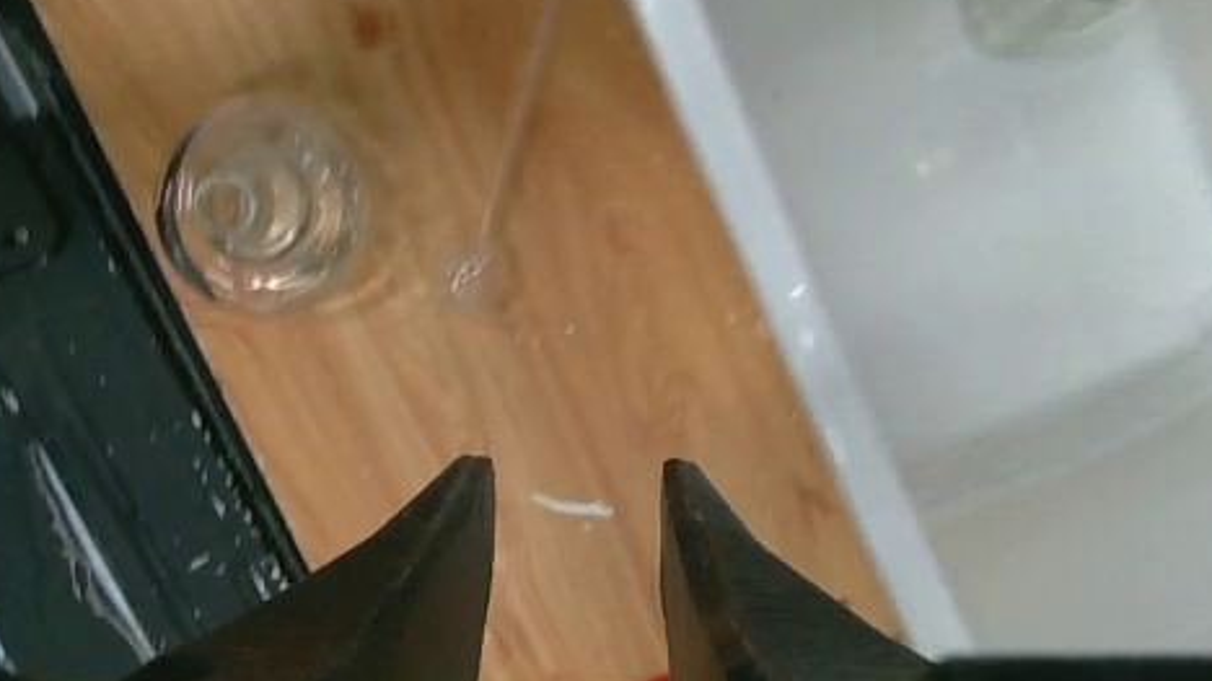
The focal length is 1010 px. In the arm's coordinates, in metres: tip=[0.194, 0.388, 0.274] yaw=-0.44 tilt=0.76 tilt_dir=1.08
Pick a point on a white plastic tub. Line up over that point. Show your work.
White plastic tub: at (1112, 304)
Spot straight below the gripper: (570, 329)
Offset right in the image ~ 0.224 m
Offset up in the image ~ 0.012 m
Image right, in the arm's axes = (cos(yaw), sin(yaw)) = (cos(-0.44), sin(-0.44)) = (0.905, -0.426)
Image up, in the arm's axes = (-sin(yaw), cos(yaw)) = (0.426, 0.905)
Move = offset right * image right + offset up * image up = 0.224 * (0.905, -0.426) + 0.012 * (0.426, 0.905) = (0.208, -0.085) m
Target = tip + move = (0.194, 0.388) + (0.208, -0.085) = (0.402, 0.303) m
Length of the move = sqrt(0.208**2 + (-0.085)**2) = 0.225 m
Lined up before moving (within 0.02 m)? 0.225 >= 0.02, so no
